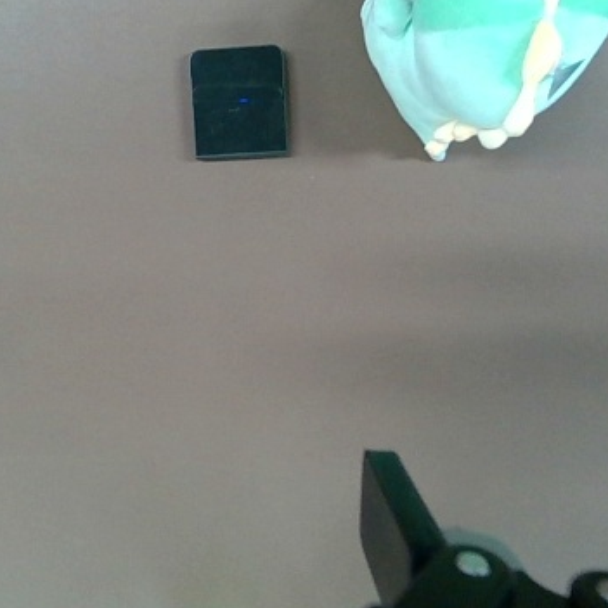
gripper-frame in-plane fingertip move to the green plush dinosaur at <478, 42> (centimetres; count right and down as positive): 15.1, -13.2
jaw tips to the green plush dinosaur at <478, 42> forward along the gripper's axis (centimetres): 20.3
